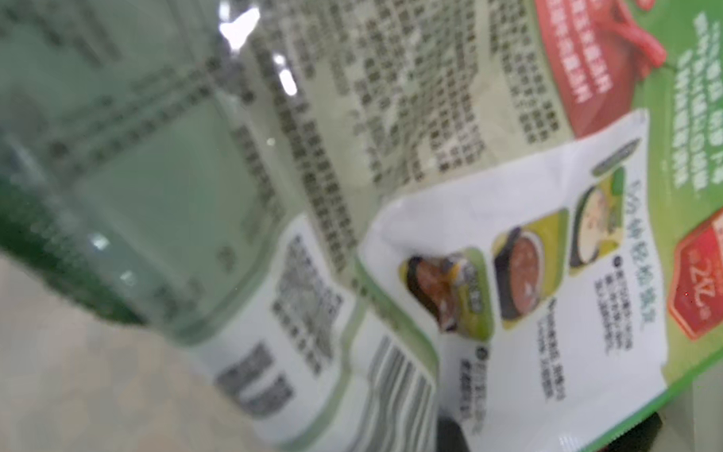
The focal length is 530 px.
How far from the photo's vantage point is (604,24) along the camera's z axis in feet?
0.259

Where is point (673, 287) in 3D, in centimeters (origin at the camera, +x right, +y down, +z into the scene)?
(6.5, 1.1, 10.7)

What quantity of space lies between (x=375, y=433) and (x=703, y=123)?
8.2 centimetres

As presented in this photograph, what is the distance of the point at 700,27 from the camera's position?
88 millimetres

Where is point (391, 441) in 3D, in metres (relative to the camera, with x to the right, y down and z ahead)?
(0.004, 0.025, 0.072)

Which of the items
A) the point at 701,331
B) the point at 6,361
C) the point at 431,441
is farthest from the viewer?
the point at 6,361

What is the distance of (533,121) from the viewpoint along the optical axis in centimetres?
8.3

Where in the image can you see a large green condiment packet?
(399,33)

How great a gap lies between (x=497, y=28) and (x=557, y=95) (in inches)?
0.65

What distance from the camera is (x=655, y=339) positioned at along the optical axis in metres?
0.110

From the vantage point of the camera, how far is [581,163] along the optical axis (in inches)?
3.52

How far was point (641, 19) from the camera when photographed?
8.2 centimetres

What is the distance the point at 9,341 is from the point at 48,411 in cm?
2.4

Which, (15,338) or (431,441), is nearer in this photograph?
(431,441)

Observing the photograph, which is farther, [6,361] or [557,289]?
[6,361]

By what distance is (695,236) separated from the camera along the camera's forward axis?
0.347ft

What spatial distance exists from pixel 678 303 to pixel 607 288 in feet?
0.064

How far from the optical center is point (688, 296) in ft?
0.358
